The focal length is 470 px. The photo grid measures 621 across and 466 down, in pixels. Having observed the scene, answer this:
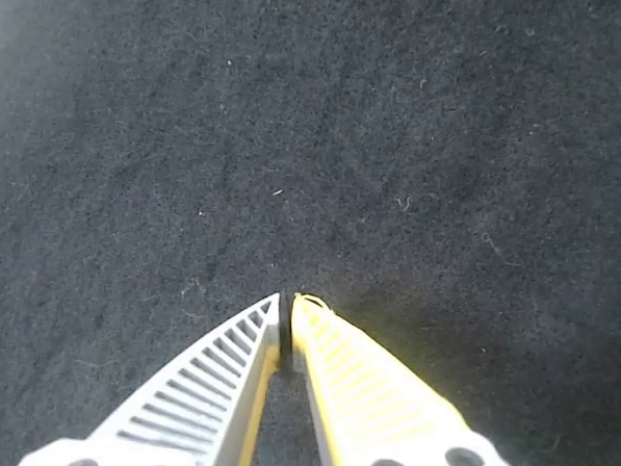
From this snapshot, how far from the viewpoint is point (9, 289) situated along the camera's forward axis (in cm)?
16.5

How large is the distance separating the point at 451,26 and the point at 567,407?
0.379 feet

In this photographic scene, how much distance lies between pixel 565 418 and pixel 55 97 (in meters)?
0.195

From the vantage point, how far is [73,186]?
0.166 m

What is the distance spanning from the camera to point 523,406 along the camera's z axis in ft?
0.419

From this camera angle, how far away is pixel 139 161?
0.534 feet

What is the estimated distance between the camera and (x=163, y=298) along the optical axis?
0.153m

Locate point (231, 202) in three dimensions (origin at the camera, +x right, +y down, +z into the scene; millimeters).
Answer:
(-26, -10, 154)

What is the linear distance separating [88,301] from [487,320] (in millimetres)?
126

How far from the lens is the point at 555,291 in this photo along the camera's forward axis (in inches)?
5.15

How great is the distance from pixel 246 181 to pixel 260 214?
0.49 inches

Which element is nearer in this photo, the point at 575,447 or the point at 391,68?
the point at 575,447

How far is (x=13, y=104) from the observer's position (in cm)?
17.7

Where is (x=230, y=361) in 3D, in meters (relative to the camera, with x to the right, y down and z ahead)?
(-0.017, 0.027, 0.099)

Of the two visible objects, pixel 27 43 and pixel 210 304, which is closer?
pixel 210 304

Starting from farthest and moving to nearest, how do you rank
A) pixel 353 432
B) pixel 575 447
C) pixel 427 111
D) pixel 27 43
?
1. pixel 27 43
2. pixel 427 111
3. pixel 575 447
4. pixel 353 432

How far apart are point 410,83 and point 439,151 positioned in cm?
2.4

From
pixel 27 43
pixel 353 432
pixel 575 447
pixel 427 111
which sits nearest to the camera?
pixel 353 432

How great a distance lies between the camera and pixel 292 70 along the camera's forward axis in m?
0.157

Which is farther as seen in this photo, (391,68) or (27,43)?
(27,43)

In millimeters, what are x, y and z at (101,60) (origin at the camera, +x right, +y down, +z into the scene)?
(-76, -63, 172)

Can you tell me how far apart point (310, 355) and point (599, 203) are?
0.092m

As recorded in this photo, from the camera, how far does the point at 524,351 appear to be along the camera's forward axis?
0.426ft
